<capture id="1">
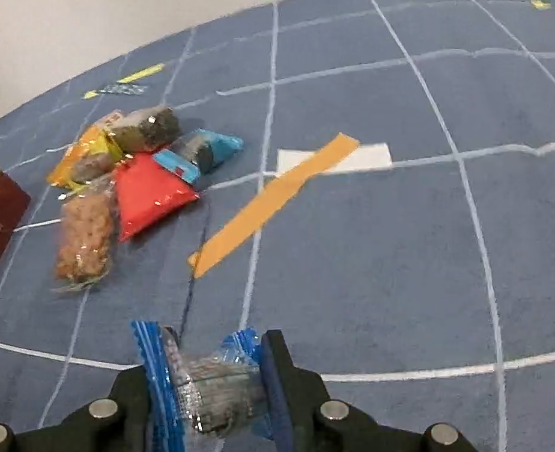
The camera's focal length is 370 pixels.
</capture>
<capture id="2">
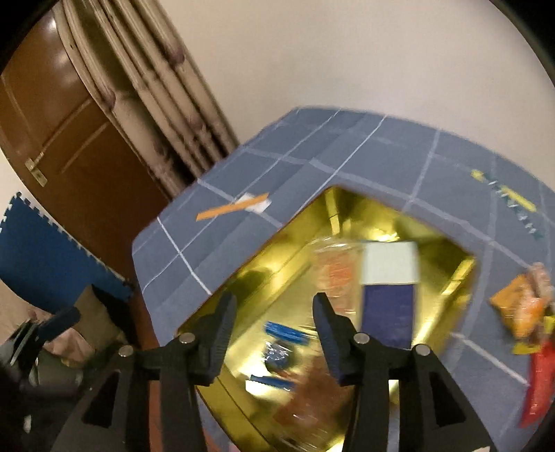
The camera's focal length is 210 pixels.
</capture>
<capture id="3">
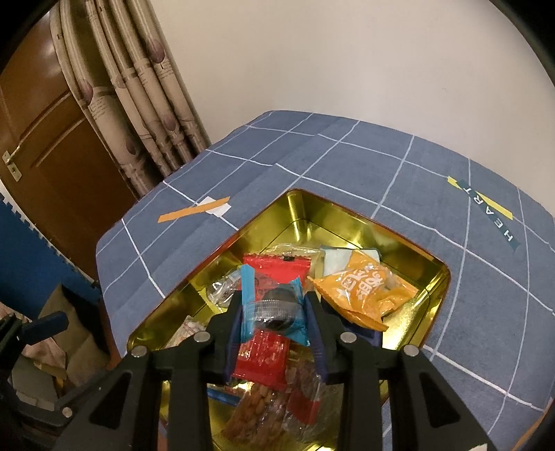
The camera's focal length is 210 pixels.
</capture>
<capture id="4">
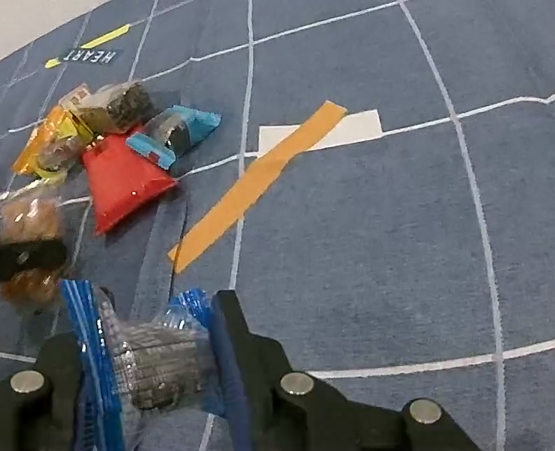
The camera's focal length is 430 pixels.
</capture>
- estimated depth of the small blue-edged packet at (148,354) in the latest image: 9.4 centimetres.
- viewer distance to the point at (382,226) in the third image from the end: 20.6 centimetres.
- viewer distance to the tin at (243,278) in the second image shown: 20.9 centimetres.
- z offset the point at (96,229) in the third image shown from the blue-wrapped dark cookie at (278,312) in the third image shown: 71.3 centimetres.
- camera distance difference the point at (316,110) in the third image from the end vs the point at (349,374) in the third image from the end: 42.0 centimetres.
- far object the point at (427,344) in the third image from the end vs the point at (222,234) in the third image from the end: The point at (222,234) in the third image from the end.
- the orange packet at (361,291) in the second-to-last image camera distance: 13.6 centimetres.
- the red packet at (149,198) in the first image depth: 24.7 centimetres.
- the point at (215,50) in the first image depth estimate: 40.9 centimetres.
